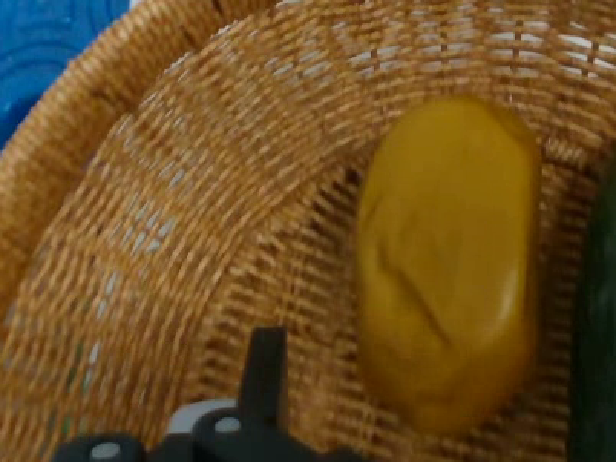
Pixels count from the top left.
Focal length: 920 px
<question>Width of the yellow vegetable at (448, 207) please. (Unit: centimeters)</question>
<answer>4.7 centimeters</answer>
<question>The yellow vegetable at (448, 207) — depth in centimeters?</question>
<answer>24.1 centimeters</answer>
<question>Give the true size of the yellow vegetable at (448, 207) along its longest axis. (Unit: centimeters)</question>
<answer>9.2 centimeters</answer>
